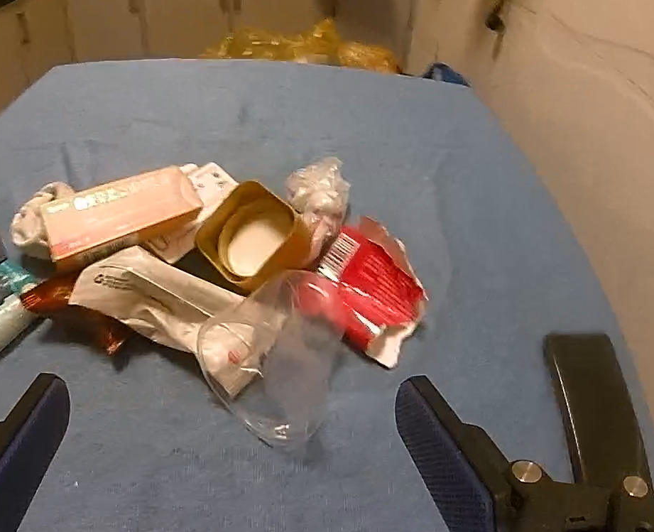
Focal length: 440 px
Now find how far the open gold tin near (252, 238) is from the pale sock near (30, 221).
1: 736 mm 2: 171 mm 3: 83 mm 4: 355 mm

2

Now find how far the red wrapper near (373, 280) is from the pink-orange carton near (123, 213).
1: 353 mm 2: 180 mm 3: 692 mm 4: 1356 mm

2

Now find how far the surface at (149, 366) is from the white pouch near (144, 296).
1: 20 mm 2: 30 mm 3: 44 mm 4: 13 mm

3

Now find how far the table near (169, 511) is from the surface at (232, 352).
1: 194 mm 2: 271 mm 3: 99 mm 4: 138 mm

3

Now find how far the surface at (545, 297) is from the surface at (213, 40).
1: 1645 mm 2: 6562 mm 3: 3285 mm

1

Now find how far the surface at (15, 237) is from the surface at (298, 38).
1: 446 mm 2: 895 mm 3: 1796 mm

2

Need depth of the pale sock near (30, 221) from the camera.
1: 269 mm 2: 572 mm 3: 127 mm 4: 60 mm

1

